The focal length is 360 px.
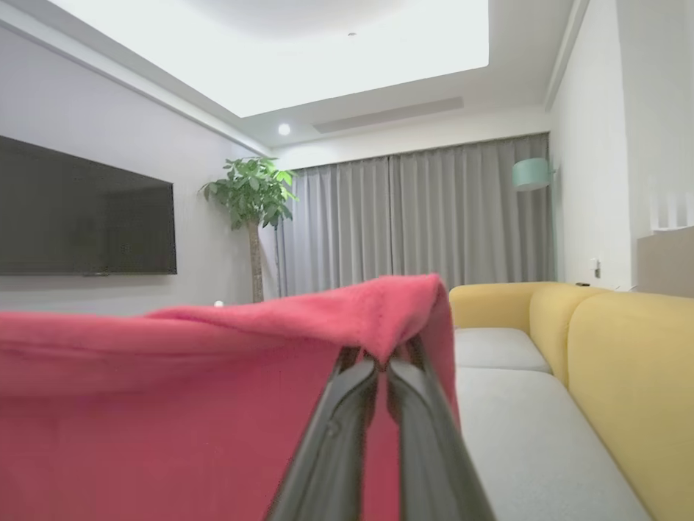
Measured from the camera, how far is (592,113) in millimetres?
1971

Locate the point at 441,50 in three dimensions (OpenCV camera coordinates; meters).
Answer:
(0.716, -1.583, 2.789)

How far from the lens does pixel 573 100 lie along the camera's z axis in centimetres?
241.3

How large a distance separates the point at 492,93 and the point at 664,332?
10.208 feet

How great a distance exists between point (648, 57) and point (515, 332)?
159.1cm

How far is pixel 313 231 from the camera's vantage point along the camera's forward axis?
163.63 inches

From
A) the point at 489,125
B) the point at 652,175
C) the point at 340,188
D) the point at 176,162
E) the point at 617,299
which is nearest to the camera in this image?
the point at 617,299

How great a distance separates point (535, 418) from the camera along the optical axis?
922 millimetres

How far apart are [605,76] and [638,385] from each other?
5.590ft

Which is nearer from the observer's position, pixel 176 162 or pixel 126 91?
pixel 126 91

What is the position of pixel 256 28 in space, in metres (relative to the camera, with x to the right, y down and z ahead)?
(-0.615, -1.584, 2.638)

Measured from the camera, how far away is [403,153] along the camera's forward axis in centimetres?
381.9

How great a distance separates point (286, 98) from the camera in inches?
137.68

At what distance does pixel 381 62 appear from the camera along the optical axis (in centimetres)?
300.3

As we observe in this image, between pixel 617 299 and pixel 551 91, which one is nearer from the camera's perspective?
pixel 617 299

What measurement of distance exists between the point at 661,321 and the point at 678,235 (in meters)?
0.635

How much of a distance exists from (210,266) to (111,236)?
95.2 cm

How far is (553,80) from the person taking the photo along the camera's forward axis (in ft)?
9.240

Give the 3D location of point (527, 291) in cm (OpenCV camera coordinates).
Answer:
(131.0, 22.4, 251.5)

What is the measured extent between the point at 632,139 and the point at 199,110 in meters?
3.186

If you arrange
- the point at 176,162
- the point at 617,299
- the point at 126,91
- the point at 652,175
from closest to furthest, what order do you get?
the point at 617,299
the point at 652,175
the point at 126,91
the point at 176,162

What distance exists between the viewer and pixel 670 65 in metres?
1.428

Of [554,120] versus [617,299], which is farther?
[554,120]
